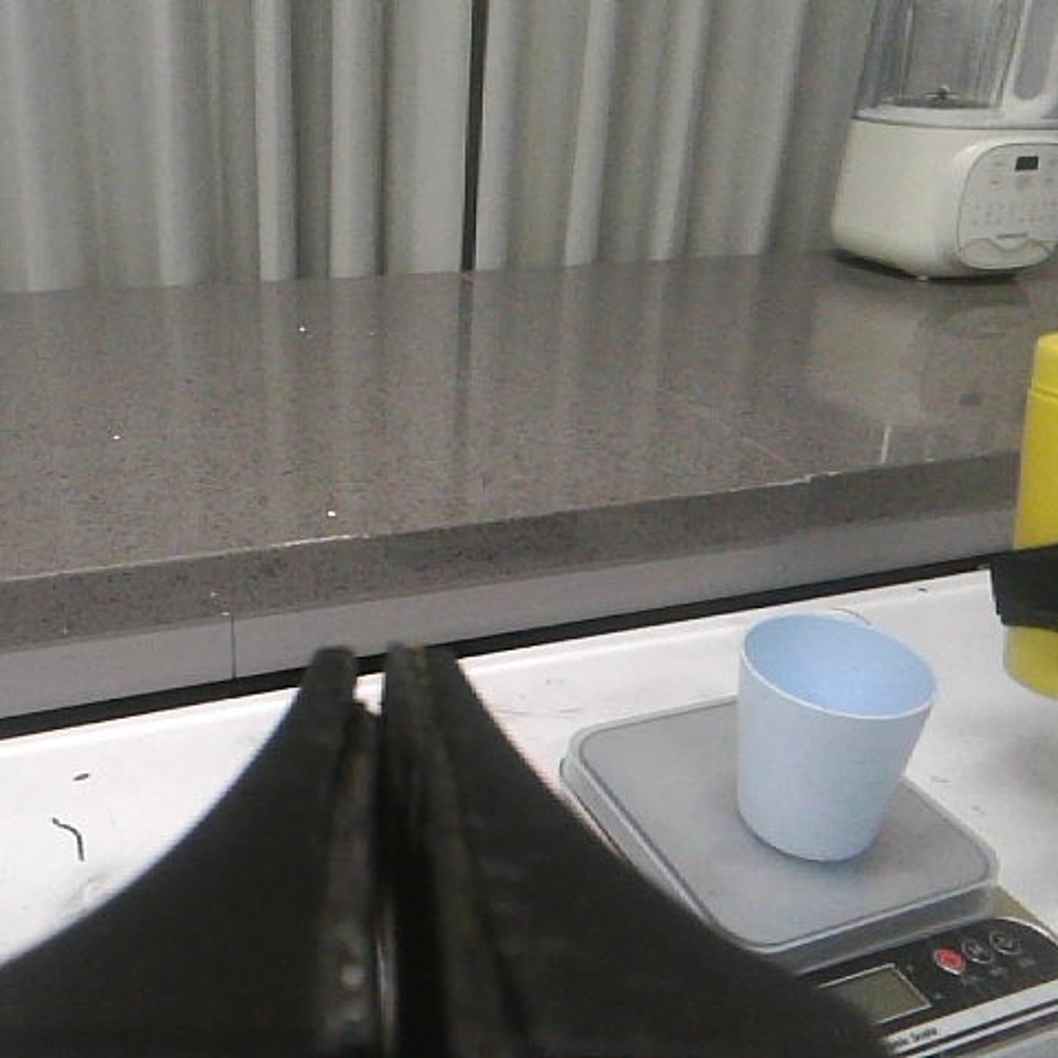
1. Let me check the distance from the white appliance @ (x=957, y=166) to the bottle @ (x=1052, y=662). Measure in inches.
32.2 inches
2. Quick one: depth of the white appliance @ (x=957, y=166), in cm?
115.1 centimetres
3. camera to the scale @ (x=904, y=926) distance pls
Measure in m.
0.439 metres
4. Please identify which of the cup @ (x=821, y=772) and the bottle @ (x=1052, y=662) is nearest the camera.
the cup
